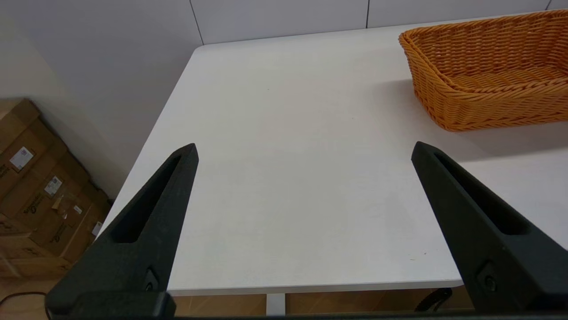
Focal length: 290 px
Give me the direct distance from the orange-tan basket at column 484, row 73 to the spot at column 102, row 102. Answer: 91.3 cm
Is the spot at column 102, row 102 or the spot at column 425, row 287 the nearer one? Answer: the spot at column 425, row 287
Which one's further back, the orange-tan basket at column 484, row 73 or the spot at column 386, row 252? Answer: the orange-tan basket at column 484, row 73
the camera and the spot at column 317, row 25 more than 160 cm apart? (Y/N) Answer: N
What is the depth value of the spot at column 268, row 183? Answer: 37.4 cm
